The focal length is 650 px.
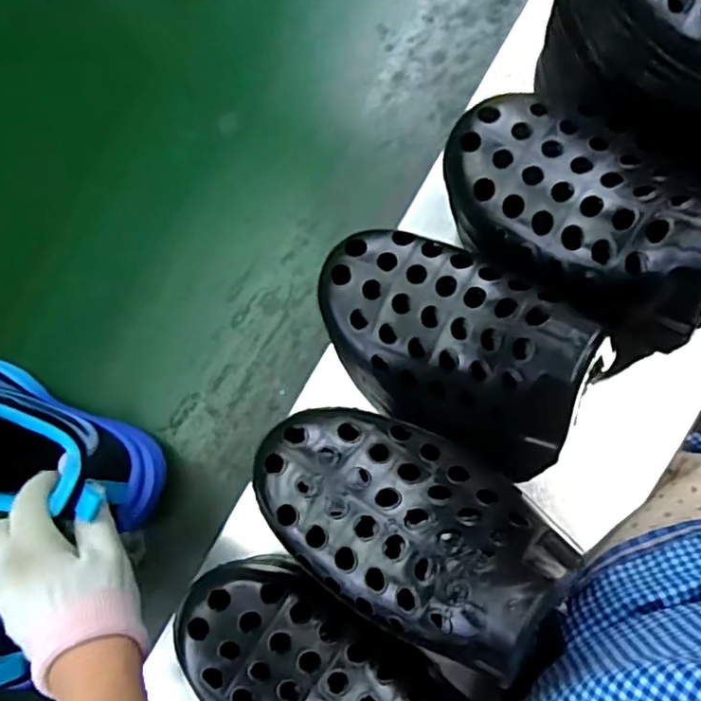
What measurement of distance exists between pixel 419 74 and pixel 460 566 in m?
0.397

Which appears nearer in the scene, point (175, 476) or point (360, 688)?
point (360, 688)

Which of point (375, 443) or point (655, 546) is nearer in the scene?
point (375, 443)

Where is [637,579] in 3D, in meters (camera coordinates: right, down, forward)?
(0.165, 0.132, 0.347)

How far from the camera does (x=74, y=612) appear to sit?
0.329 meters

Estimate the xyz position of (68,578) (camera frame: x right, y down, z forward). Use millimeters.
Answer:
(-151, 125, 342)

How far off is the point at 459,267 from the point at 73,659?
283 millimetres

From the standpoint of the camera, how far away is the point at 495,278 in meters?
0.331

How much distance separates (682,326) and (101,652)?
1.101 ft

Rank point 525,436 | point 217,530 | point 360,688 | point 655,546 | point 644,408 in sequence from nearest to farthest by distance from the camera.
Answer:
point 360,688
point 525,436
point 655,546
point 217,530
point 644,408

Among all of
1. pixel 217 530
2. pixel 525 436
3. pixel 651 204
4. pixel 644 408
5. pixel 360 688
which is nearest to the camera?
pixel 360 688

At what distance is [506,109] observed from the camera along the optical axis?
340mm

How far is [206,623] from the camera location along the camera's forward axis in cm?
27.8

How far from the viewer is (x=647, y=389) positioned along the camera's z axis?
0.611 meters

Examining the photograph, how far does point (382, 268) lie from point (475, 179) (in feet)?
0.205

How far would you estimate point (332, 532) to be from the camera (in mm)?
262

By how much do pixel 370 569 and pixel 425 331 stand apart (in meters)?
0.132

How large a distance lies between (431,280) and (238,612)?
0.185m

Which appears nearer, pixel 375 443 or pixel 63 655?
pixel 375 443

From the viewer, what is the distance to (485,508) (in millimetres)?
264

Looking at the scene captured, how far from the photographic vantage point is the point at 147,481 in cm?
45.9

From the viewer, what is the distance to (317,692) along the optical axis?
263mm

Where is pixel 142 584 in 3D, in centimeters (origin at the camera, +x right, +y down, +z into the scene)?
(-15.4, 17.7, 47.0)
